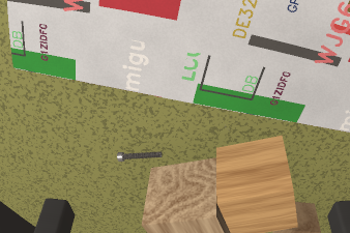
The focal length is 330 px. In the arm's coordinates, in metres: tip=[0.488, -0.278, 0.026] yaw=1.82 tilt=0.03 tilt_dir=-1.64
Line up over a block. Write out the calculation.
Block: at (255, 188)
Where the gripper would land: (205, 83)
Error right in the picture ~ 0.028 m
Error up in the picture ~ -0.043 m
Picture right, in the arm's axes = (cos(yaw), sin(yaw)) = (cos(1.82), sin(1.82)) = (-0.247, 0.969)
Picture up, in the arm's axes = (-sin(yaw), cos(yaw)) = (-0.969, -0.247)
Move = error right * picture right + error up * picture up = 0.028 * (-0.247, 0.969) + (-0.043) * (-0.969, -0.247) = (0.035, 0.038) m
New position = tip + move = (0.488, -0.278) + (0.035, 0.038) = (0.523, -0.240) m
Length of the move = sqrt(0.035**2 + 0.038**2) = 0.052 m
Lined up before moving (within 0.02 m)? 0.052 >= 0.02, so no
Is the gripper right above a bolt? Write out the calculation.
Bolt: at (137, 155)
Where the gripper would land: (205, 83)
Error right in the picture ~ -0.043 m
Error up in the picture ~ -0.055 m
Picture right, in the arm's axes = (cos(yaw), sin(yaw)) = (cos(1.82), sin(1.82)) = (-0.247, 0.969)
Picture up, in the arm's axes = (-sin(yaw), cos(yaw)) = (-0.969, -0.247)
Move = error right * picture right + error up * picture up = -0.043 * (-0.247, 0.969) + (-0.055) * (-0.969, -0.247) = (0.064, -0.028) m
New position = tip + move = (0.488, -0.278) + (0.064, -0.028) = (0.552, -0.306) m
Length of the move = sqrt(0.064**2 + (-0.028)**2) = 0.070 m
Lined up (within 0.02 m)? 0.070 >= 0.02, so no
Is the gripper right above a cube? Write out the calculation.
Cube: at (185, 210)
Where the gripper would land: (205, 83)
Error right in the picture ~ -0.010 m
Error up in the picture ~ -0.064 m
Picture right, in the arm's axes = (cos(yaw), sin(yaw)) = (cos(1.82), sin(1.82)) = (-0.247, 0.969)
Picture up, in the arm's axes = (-sin(yaw), cos(yaw)) = (-0.969, -0.247)
Move = error right * picture right + error up * picture up = -0.010 * (-0.247, 0.969) + (-0.064) * (-0.969, -0.247) = (0.064, 0.006) m
New position = tip + move = (0.488, -0.278) + (0.064, 0.006) = (0.552, -0.272) m
Length of the move = sqrt(0.064**2 + 0.006**2) = 0.064 m
Lined up (within 0.02 m)? 0.064 >= 0.02, so no
